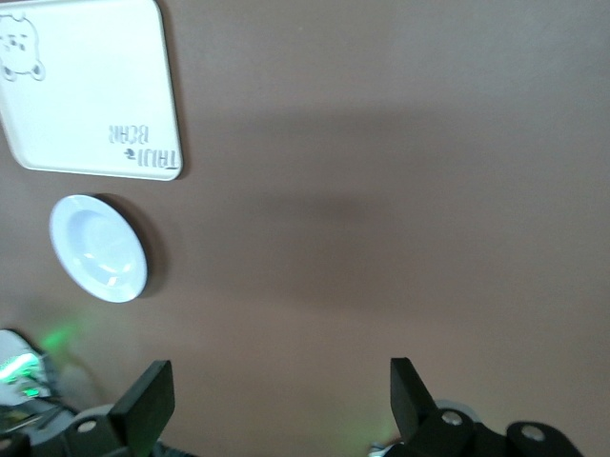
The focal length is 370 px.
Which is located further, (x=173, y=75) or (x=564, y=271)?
(x=173, y=75)

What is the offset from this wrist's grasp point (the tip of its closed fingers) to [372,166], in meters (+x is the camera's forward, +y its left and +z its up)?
(0.320, -0.096, 0.144)

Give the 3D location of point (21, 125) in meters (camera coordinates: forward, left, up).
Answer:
(0.668, 0.522, 0.192)

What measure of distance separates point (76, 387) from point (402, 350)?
88.8 centimetres

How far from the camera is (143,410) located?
0.397ft

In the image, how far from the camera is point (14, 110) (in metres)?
0.660

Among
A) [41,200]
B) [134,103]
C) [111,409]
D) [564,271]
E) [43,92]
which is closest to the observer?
[111,409]

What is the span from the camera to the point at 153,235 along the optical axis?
2.185ft

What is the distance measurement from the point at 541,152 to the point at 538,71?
8.7cm

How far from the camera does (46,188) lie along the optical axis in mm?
717

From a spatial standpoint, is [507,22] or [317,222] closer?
[507,22]

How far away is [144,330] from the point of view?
0.778 meters

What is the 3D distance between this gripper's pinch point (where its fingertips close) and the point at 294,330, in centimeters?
48.6

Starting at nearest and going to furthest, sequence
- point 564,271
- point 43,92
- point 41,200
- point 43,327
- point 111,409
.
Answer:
1. point 111,409
2. point 564,271
3. point 43,92
4. point 41,200
5. point 43,327

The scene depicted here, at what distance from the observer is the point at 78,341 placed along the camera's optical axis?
0.882 metres

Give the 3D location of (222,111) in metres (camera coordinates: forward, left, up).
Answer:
(0.528, 0.121, 0.170)

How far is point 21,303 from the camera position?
35.65 inches

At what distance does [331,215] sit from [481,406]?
0.376 metres

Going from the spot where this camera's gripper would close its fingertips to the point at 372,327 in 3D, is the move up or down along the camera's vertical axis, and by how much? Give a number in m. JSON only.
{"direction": "down", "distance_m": 0.092}

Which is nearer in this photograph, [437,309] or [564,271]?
[564,271]

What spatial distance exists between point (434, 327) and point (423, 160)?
247mm

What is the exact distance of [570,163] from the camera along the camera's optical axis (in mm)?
406

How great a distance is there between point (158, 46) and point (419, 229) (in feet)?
1.463

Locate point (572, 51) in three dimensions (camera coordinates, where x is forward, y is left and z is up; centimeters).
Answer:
(37.0, -26.8, 18.1)

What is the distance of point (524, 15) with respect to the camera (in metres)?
0.373

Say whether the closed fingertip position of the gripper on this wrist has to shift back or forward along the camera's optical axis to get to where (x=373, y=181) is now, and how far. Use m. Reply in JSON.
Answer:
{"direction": "forward", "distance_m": 0.328}

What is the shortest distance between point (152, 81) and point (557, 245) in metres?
0.591
